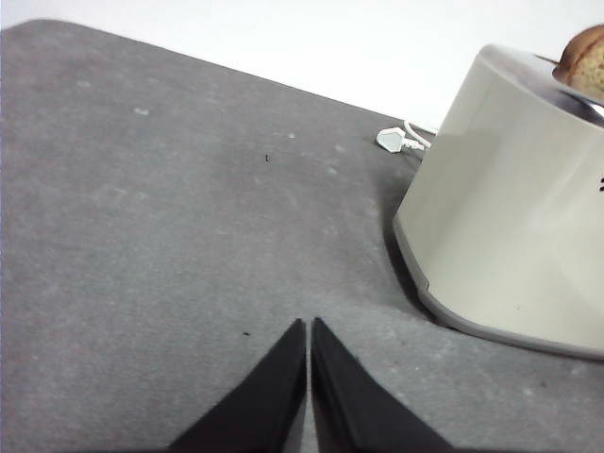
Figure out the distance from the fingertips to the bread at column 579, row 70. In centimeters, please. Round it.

30 cm

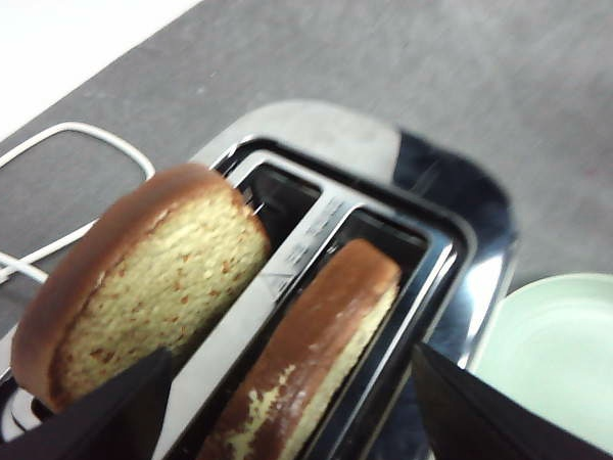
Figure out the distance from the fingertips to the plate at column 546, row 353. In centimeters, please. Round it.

30 cm

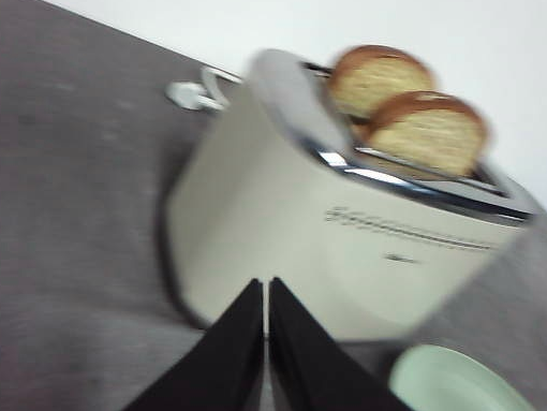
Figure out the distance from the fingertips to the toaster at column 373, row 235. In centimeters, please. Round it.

21 cm

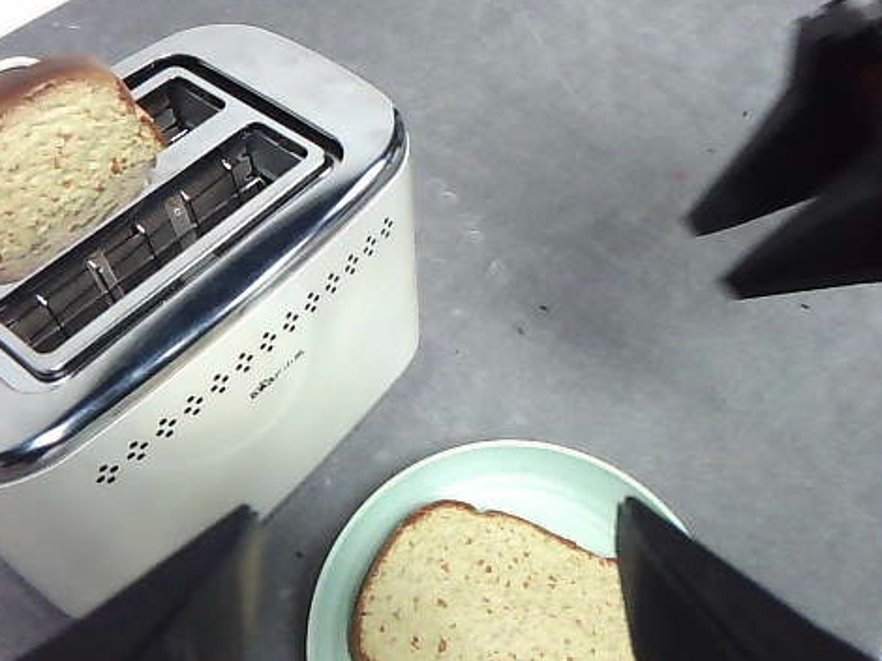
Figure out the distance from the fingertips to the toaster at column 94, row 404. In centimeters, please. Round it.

22 cm

